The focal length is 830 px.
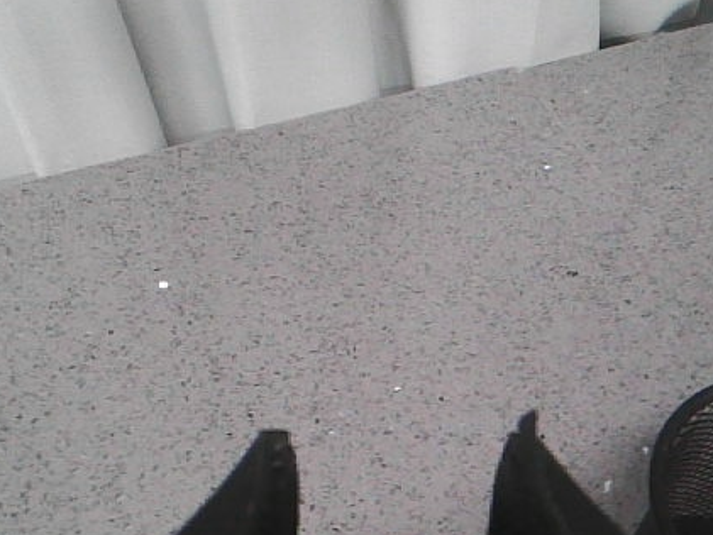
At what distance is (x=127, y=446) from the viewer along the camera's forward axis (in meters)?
0.356

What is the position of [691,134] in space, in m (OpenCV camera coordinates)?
(0.194, -0.077, 0.474)

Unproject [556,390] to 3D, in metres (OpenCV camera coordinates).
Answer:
(0.089, 0.054, 0.367)

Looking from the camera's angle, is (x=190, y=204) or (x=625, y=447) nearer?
(x=625, y=447)

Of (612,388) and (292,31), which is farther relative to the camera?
(292,31)

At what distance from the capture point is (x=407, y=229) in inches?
17.01

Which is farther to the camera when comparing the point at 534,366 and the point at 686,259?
the point at 686,259

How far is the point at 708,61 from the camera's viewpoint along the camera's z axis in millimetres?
517

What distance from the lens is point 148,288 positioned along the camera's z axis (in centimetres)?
41.2

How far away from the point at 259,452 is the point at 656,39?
1.666ft

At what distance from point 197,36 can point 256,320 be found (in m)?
0.159

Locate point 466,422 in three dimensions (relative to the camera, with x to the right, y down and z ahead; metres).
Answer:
(0.047, 0.067, 0.358)

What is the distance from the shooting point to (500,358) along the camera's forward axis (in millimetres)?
379

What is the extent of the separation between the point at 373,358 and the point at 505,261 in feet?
0.289

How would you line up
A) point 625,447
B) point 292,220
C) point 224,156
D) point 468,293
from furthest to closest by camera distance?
point 224,156 > point 292,220 > point 468,293 > point 625,447

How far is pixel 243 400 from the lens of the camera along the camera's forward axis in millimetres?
368

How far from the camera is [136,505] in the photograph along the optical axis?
33.8 cm

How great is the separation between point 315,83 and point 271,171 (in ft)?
0.194

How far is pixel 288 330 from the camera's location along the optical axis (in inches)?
15.43

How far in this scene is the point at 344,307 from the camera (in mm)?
401

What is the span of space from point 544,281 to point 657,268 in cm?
5.8

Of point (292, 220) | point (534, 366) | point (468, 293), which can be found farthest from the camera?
point (292, 220)

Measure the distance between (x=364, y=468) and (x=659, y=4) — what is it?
1.331 ft
